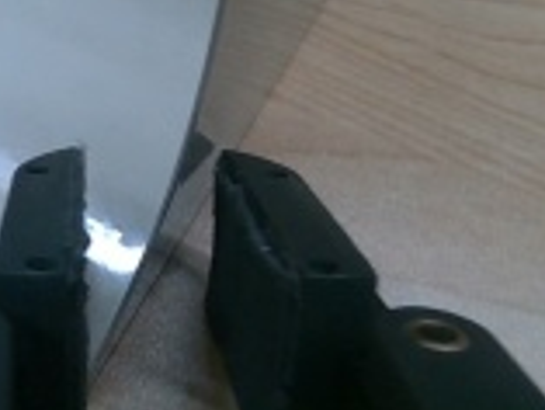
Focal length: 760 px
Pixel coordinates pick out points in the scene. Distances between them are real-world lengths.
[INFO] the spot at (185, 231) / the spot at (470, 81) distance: 58 millimetres.
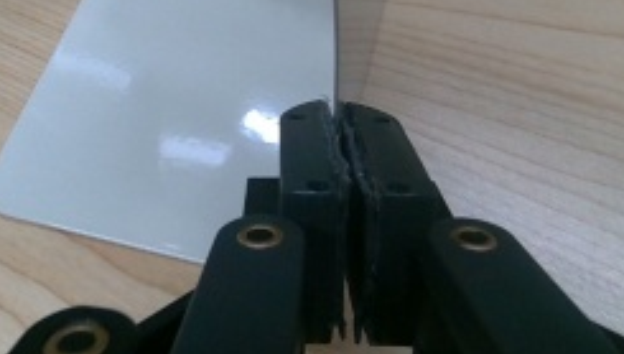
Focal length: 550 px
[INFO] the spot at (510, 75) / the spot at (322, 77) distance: 45 millimetres.
